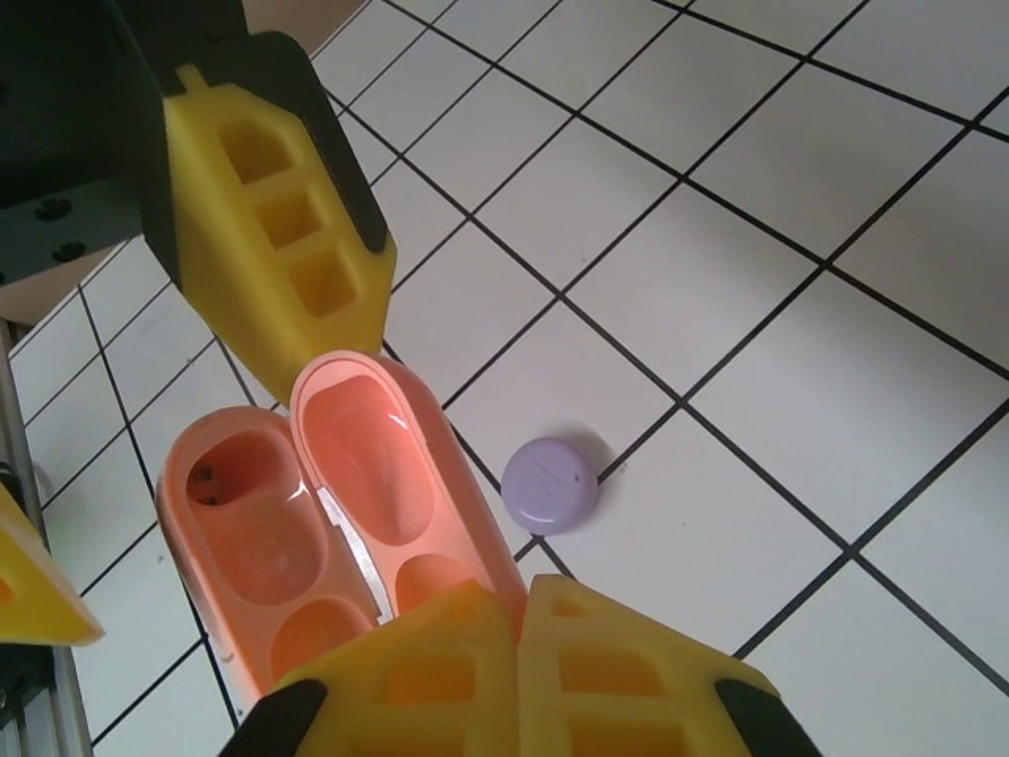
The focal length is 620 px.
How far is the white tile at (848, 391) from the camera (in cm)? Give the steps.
True size ≈ 9.5 cm
Edge pixels: (775, 318), (926, 469)
Size in the image = √((926 - 775)² + (469 - 318)²) = 214 px
Depth = focal length · true size / size in the image = 620 · 9.5 / 214 = 27.5 cm
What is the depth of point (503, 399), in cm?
35.8
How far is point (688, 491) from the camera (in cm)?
29.7
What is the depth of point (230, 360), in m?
0.467
